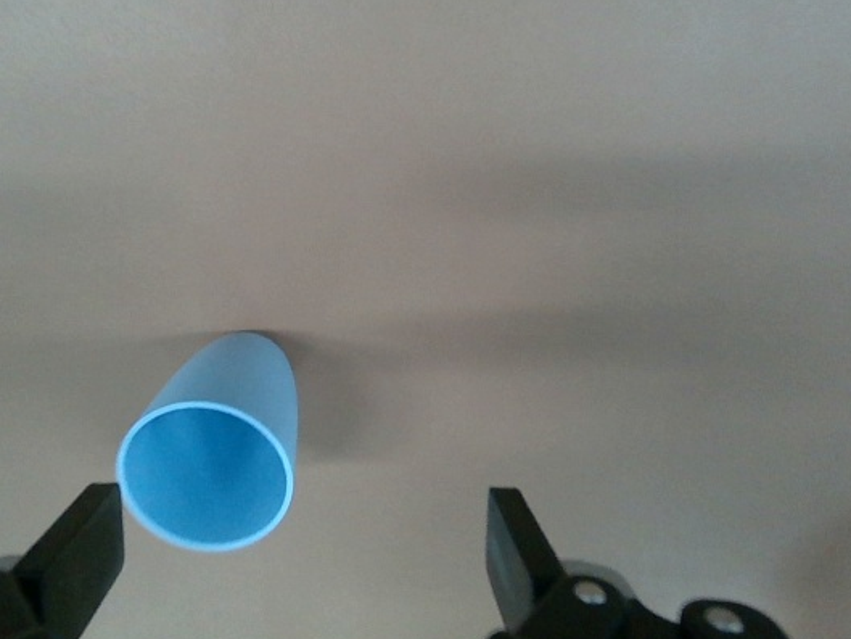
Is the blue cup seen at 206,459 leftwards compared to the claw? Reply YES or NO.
YES

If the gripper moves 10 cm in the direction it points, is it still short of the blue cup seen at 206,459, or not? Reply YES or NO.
YES

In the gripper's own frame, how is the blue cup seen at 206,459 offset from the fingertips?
left by 6.6 cm, down by 5.8 cm, forward by 16.5 cm

